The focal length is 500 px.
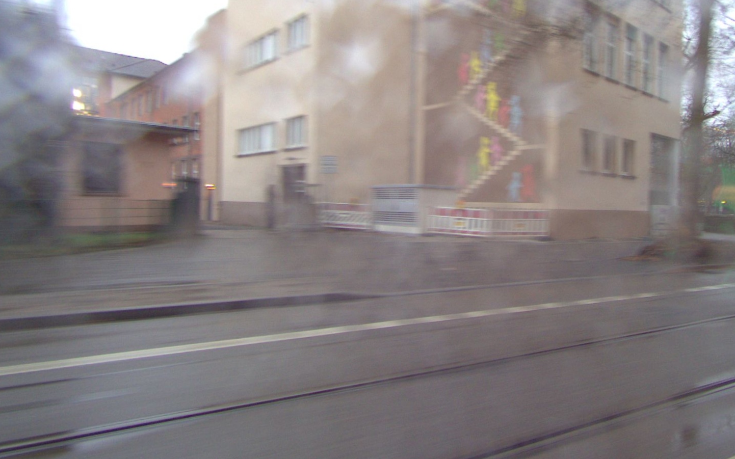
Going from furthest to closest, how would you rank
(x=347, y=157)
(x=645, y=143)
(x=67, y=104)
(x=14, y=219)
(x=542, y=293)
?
(x=645, y=143) > (x=347, y=157) > (x=542, y=293) > (x=67, y=104) > (x=14, y=219)

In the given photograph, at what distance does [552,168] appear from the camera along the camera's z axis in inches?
681

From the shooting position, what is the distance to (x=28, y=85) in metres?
11.1

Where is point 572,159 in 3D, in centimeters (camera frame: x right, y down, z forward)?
(772, -253, 1819)

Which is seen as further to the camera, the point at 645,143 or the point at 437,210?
the point at 645,143

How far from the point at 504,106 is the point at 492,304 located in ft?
24.4

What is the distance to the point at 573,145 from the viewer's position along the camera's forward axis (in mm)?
18194

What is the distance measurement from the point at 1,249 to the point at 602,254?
13533 millimetres

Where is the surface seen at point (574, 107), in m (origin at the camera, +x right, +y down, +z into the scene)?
(7.80, -4.43, 18.13)

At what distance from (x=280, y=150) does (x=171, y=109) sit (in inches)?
1355

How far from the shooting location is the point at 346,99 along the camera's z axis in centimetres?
2120

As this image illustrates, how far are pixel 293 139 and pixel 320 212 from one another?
3.92 metres

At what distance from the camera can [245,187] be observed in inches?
993

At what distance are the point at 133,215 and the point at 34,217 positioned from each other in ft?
15.3

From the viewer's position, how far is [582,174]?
18701 millimetres

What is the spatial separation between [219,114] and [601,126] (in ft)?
63.7

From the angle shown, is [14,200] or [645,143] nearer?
[14,200]

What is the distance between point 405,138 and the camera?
23.3 metres

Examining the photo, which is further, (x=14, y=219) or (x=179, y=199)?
(x=179, y=199)

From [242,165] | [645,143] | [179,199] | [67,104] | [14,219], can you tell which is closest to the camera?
[14,219]

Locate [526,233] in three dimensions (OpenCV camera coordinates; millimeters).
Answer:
(5614, 120, 17234)

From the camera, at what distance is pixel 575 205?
60.7ft

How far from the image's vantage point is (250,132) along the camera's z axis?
81.6 ft
